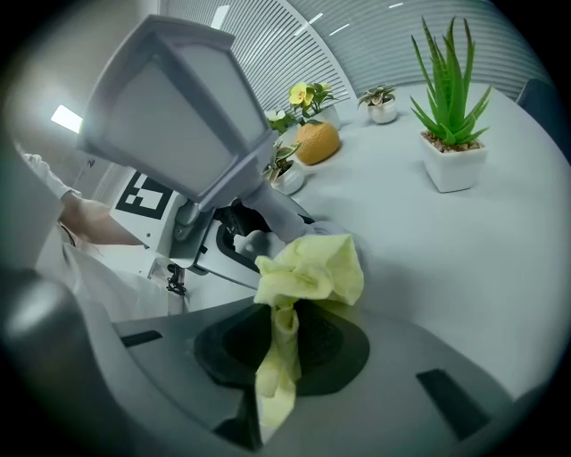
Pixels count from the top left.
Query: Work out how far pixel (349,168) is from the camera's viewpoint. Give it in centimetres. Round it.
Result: About 19 cm.
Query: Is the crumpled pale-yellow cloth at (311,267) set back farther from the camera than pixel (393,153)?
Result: No.
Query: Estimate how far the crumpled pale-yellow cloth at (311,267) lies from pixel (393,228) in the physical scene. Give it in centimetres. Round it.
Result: About 9 cm.
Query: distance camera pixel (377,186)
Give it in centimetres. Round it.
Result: About 14 cm.
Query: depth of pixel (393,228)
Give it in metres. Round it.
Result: About 0.10 m.
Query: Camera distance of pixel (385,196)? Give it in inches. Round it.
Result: About 5 in.
